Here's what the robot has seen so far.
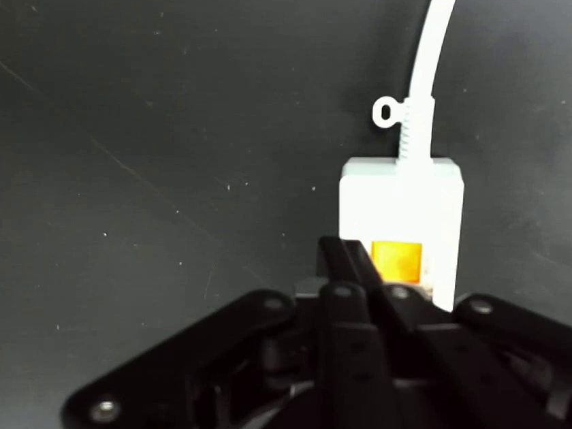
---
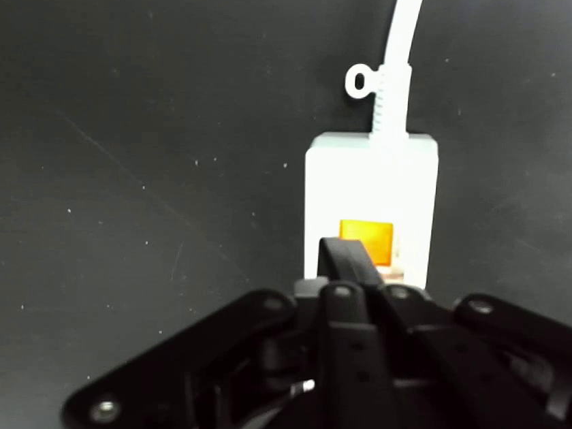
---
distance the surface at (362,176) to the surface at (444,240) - 64 mm.
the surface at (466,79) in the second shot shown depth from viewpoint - 209 mm.
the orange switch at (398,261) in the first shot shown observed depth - 215 mm.
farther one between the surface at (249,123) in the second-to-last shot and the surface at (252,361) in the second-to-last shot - The surface at (249,123) in the second-to-last shot.
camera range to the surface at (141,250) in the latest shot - 272 mm.
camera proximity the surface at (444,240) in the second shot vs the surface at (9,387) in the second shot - The surface at (444,240) in the second shot.
